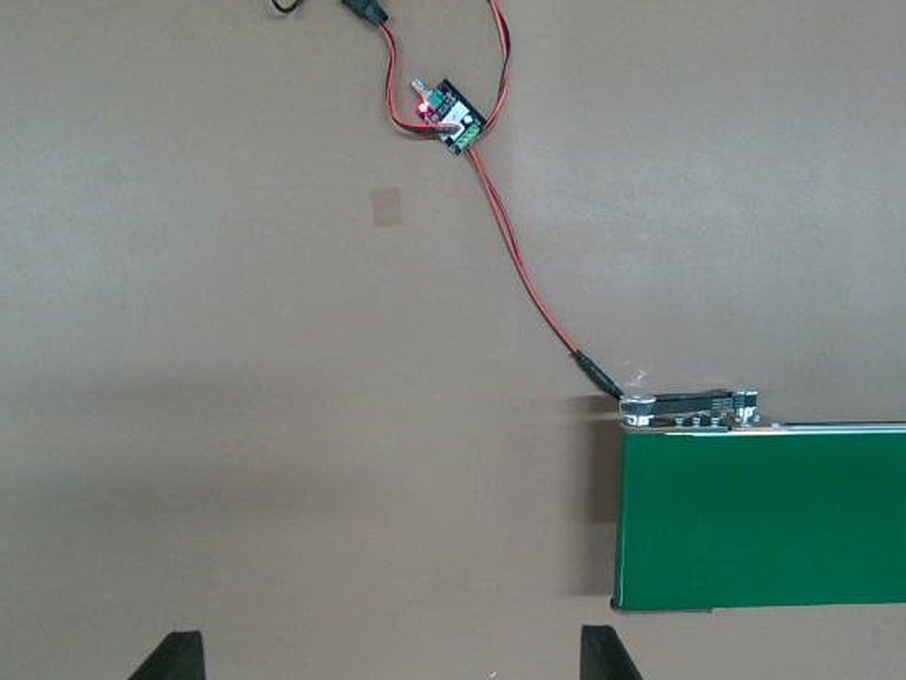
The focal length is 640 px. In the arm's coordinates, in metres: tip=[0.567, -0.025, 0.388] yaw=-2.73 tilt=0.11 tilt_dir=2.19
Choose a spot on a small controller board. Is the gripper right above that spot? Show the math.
Small controller board: pixel (443, 106)
Spot straight below the gripper: (414, 385)
Error right in the picture ≈ 0.028 m
Error up in the picture ≈ 0.224 m
Picture right, in the arm's axes = (cos(yaw), sin(yaw)) = (cos(-2.73), sin(-2.73)) = (-0.916, -0.400)
Picture up, in the arm's axes = (-sin(yaw), cos(yaw)) = (0.400, -0.916)
Move = error right × picture right + error up × picture up = 0.028 × (-0.916, -0.400) + 0.224 × (0.400, -0.916) = (0.064, -0.216) m
New position = tip + move = (0.567, -0.025) + (0.064, -0.216) = (0.631, -0.241) m
Length of the move = √(0.064² + (-0.216)²) = 0.225 m
Lined up (within 0.02 m)? 0.225 ≥ 0.02, so no
